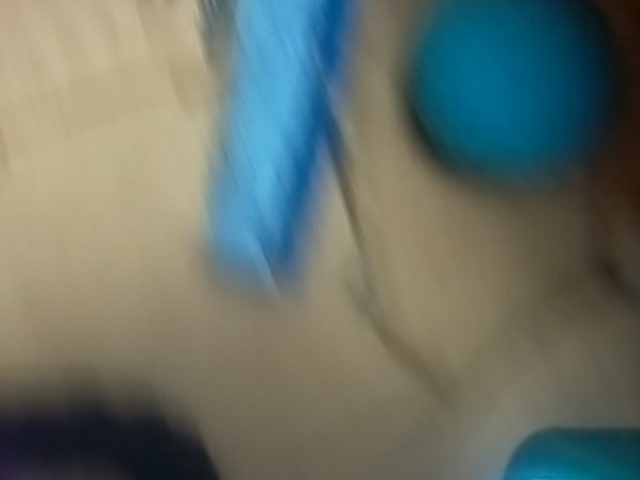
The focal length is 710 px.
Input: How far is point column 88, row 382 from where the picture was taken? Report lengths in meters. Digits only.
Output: 0.156
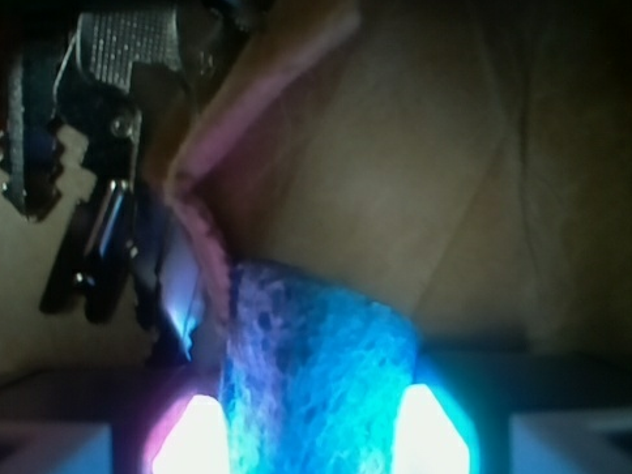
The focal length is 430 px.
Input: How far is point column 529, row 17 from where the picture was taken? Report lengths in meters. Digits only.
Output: 0.076
